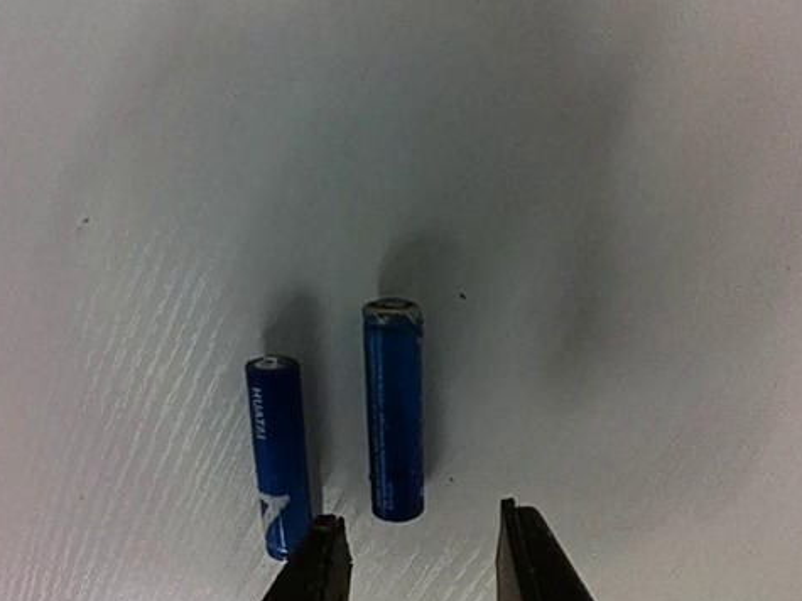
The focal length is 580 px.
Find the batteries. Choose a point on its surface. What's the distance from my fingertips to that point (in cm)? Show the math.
Where the fingertips would meet: pixel (423, 540), depth ≈ 9.3 cm
Batteries: pixel (397, 411), depth ≈ 10.1 cm
Forward = object depth − fingertip depth = 10.1 − 9.3 = 0.8 cm
Right of the fingertips ≈ -0.5 cm
Down from the fingertips ≈ -2.2 cm
Total distance = √(forward² + right² + down²) = √(0.8² + (-0.5)² + (-2.2)²) = 2.4 cm
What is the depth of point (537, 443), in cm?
11.0
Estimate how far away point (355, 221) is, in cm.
10.6
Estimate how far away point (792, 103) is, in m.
0.103
